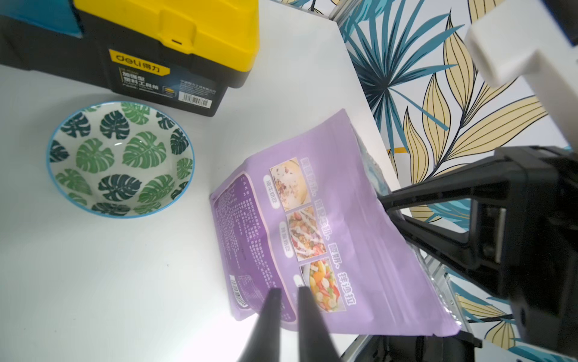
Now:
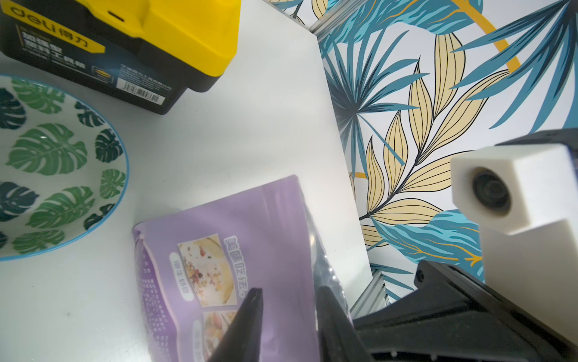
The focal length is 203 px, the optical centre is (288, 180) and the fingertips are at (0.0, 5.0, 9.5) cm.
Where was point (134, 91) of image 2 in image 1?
[190, 100]
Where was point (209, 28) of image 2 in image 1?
[236, 33]
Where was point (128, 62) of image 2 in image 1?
[185, 77]
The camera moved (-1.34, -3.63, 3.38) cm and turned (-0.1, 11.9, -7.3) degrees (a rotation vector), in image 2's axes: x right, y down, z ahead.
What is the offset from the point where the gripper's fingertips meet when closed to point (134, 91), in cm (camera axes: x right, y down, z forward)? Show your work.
In image 1: (190, 100)
Lens distortion: small
Corrected for the turn = (190, 100) rotated by (0.1, -11.9, 7.3) degrees = (145, 73)
Parallax in y = 73 - 91 = -18 px
Pixels from centre = 73 - 180 = -107 px
Depth = (focal length * move down - pixels from centre * move ahead) / parallax = (203 * (-3.63) - (-107) * 3.38) / (-18) = (-736.89 - (-361.66)) / (-18) = -375.23 / (-18) = 20.8 cm
Right of the camera ≈ -15.9 cm
Down from the camera ≈ -8.6 cm
From the fingertips = (right, down, depth) - fingertips = (-15.9, -8.6, 20.8) - (0.0, 5.0, 9.5) = (-15.9, -13.6, 11.3) cm
Would closing now pinch that exact spot? no
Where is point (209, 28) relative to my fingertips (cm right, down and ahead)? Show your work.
In image 1: (236, 33)
Lens distortion: small, but non-square pixels can throw off triangulation
Estimated depth ≈ 15.0 cm
Right of the camera ≈ -5.9 cm
Down from the camera ≈ -10.5 cm
From the fingertips = (right, down, depth) - fingertips = (-5.9, -10.5, 15.0) - (0.0, 5.0, 9.5) = (-5.9, -15.5, 5.5) cm
Would closing now pinch that exact spot? no
